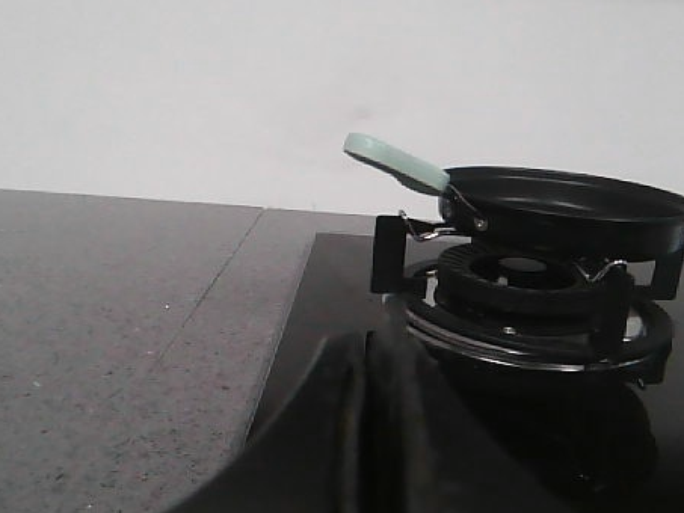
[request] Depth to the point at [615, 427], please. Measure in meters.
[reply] 0.352 m
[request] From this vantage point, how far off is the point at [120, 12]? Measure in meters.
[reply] 0.705 m
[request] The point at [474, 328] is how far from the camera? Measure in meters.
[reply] 0.421 m
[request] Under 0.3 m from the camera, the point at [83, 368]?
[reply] no
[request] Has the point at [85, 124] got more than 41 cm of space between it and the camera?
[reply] yes
